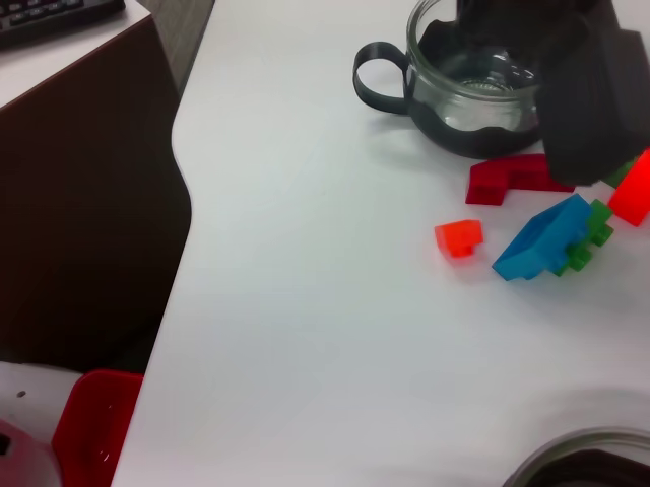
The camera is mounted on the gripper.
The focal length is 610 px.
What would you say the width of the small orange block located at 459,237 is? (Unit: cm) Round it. around 2 centimeters
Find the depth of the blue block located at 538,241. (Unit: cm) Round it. around 23 centimeters
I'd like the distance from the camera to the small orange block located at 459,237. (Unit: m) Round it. around 0.25 meters
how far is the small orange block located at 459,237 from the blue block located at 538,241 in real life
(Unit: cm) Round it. around 3 centimeters
